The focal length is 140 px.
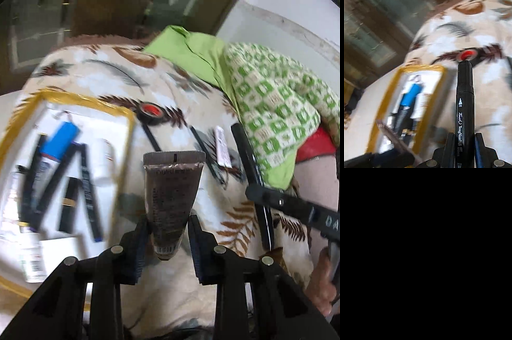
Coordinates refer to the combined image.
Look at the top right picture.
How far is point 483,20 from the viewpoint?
0.363m

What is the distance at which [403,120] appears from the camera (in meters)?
0.348

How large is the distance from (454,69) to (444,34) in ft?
0.621

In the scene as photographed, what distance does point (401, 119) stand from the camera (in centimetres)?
35.7

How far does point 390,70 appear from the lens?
6.568 feet

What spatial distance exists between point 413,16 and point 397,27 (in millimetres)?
230

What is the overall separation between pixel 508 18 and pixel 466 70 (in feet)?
0.948

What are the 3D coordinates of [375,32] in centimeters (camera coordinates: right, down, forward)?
(-63.4, -60.0, 146.1)

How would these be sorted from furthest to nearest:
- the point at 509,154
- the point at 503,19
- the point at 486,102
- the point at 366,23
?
the point at 366,23 → the point at 503,19 → the point at 486,102 → the point at 509,154

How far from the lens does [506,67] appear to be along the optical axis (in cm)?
23.9

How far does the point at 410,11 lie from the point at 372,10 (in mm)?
427

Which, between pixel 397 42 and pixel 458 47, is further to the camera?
pixel 397 42

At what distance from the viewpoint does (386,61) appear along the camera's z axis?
1.847 metres

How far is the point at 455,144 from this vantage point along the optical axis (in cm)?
10.4

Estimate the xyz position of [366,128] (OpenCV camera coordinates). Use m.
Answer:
(-0.867, 0.544, 1.682)

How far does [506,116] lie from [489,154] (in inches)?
5.74

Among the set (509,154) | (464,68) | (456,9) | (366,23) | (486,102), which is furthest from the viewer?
(366,23)

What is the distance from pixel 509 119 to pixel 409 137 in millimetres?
216

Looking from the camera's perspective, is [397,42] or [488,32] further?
[397,42]

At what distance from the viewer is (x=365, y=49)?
172.2 cm

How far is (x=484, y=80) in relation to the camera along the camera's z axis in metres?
0.261

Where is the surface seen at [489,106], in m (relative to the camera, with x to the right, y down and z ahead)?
(0.107, 0.039, 0.224)

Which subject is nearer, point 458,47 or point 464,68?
point 464,68
